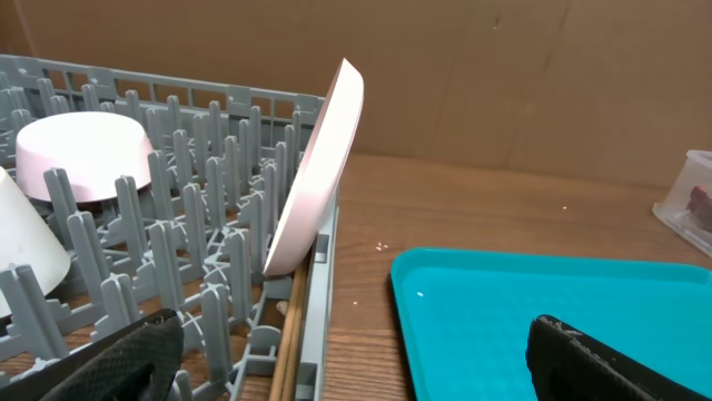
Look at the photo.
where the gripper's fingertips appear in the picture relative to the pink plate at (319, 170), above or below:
below
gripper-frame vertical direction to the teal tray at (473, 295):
down
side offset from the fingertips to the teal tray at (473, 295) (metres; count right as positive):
0.113
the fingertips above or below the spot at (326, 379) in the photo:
above
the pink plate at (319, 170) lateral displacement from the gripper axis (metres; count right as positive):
-0.023
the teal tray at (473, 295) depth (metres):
0.350
